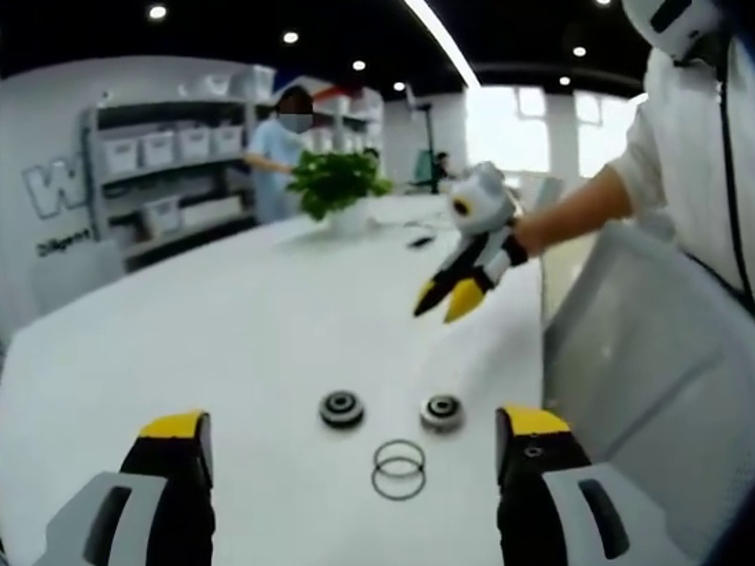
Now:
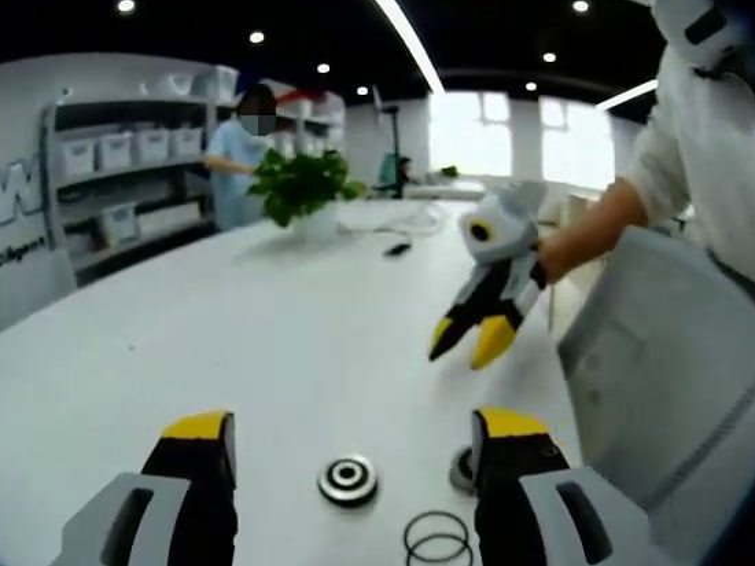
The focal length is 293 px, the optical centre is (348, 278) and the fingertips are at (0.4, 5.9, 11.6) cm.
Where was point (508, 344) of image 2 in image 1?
[477, 303]
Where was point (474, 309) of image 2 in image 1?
[455, 275]
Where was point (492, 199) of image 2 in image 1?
[473, 180]
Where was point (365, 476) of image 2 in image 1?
[354, 404]
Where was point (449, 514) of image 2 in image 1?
[412, 443]
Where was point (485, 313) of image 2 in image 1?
[460, 277]
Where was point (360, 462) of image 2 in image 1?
[351, 394]
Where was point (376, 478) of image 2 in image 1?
[362, 406]
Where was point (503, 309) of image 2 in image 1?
[473, 274]
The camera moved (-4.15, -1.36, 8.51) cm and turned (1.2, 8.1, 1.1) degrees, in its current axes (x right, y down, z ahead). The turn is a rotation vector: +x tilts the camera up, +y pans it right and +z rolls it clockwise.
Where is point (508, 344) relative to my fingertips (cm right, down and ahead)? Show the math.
In image 1: (477, 303)
Lens distortion: too large to triangulate
Depth ≈ 22.6 cm
Right of the camera ≈ 14.1 cm
Down from the camera ≈ 5.8 cm
Offset = (right, down, depth) − fingertips = (14.1, 5.8, 22.6) − (0.4, 5.9, 11.6) = (13.7, -0.1, 11.0) cm
Is that point where the fingertips would close? no
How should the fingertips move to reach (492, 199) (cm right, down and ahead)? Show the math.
In image 1: (473, 180)
Lens distortion: noticeable, but triangulation still works here
Corrected for the turn = (473, 180) rotated by (-1.2, -8.1, -1.1) degrees = (424, 189)
Parallax in x = 424 − 492 = -68 px
Pixels from centre = 424 − 348 = 76 px
Depth = (focal length × move right − pixels from centre × move ahead) ÷ parallax = (293 × (-4.15) − 76 × 8.51) ÷ (-68) = (-1215.95 − 646.76) ÷ (-68) = -1862.71 ÷ (-68) = 27.4 cm
Right of the camera ≈ 15.1 cm
Down from the camera ≈ -8.2 cm
Offset = (right, down, depth) − fingertips = (15.1, -8.2, 27.4) − (0.4, 5.9, 11.6) = (14.7, -14.1, 15.8) cm
Is that point where the fingertips would close? no
